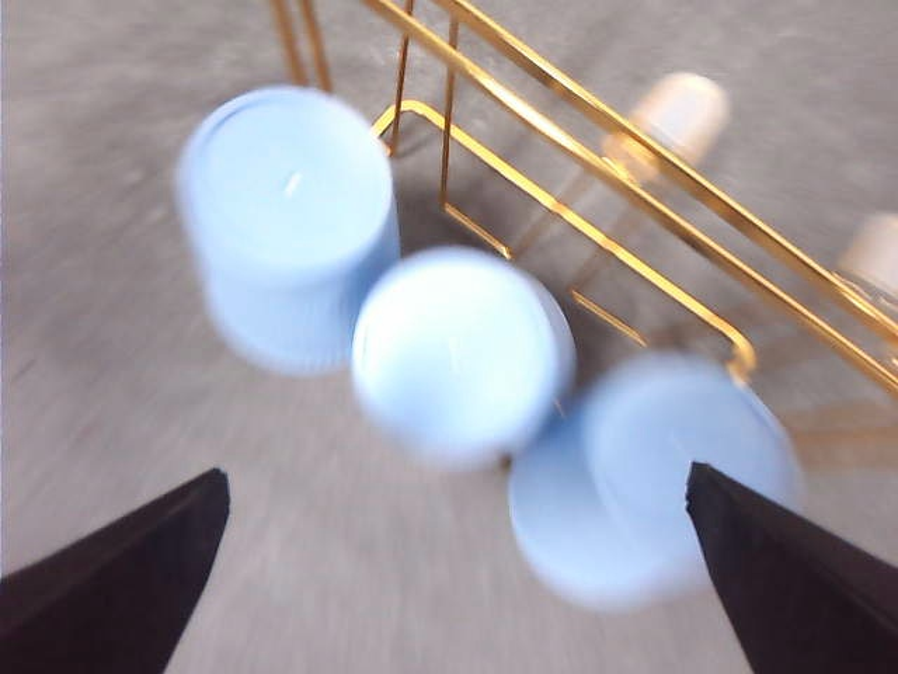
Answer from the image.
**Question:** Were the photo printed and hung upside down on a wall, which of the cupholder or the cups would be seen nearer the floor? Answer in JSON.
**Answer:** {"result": "the cupholder"}

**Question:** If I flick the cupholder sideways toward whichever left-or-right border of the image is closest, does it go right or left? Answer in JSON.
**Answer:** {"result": "right"}

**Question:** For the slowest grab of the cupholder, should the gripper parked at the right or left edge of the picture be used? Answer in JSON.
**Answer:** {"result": "left"}

